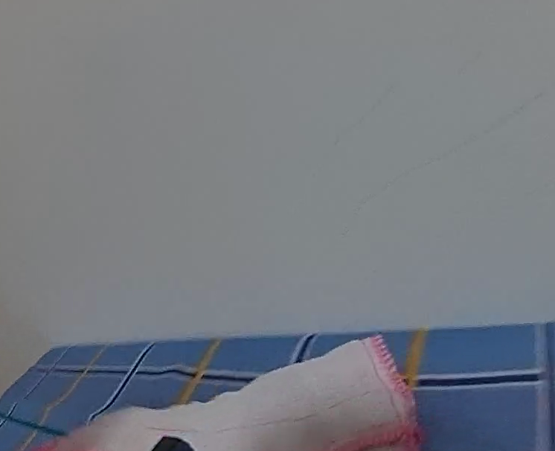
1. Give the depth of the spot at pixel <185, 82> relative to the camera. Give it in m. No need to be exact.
0.28 m
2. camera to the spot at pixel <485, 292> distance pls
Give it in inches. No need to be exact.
10 in
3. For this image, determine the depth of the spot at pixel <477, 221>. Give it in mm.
233 mm
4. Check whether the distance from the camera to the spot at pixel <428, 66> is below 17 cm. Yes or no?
no
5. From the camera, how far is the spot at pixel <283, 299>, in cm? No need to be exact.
31 cm
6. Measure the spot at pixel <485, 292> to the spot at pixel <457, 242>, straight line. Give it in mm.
36 mm
